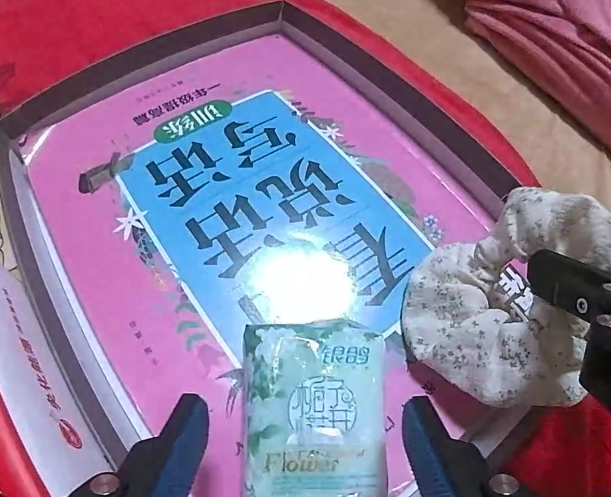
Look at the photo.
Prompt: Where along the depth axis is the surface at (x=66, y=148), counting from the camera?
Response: Around 22.1 centimetres.

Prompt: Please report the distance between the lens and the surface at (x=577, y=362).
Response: Around 12.3 centimetres.

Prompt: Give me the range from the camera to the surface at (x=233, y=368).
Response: Around 17.0 centimetres.

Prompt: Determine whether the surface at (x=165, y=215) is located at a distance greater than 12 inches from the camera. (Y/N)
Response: N.

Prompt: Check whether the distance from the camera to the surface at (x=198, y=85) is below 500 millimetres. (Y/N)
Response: Y.

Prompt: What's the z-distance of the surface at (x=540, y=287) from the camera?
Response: Around 13.0 centimetres.

